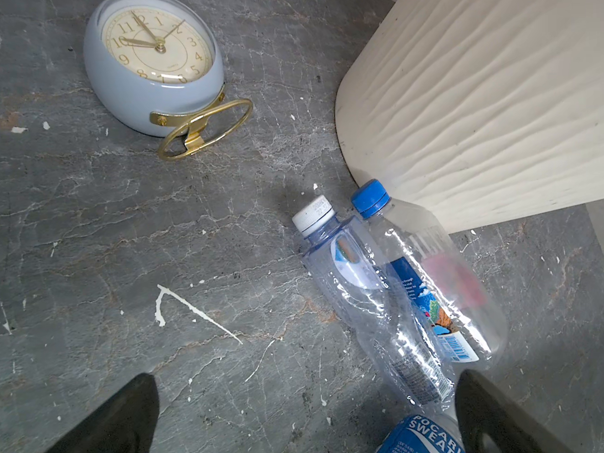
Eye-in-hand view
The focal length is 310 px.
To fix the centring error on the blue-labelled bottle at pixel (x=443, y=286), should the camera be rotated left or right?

right

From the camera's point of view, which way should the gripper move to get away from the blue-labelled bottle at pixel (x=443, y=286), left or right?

left

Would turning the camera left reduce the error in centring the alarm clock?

yes

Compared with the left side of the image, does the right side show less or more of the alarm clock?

less

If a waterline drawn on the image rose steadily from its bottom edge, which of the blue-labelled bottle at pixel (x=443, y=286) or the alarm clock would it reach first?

the blue-labelled bottle

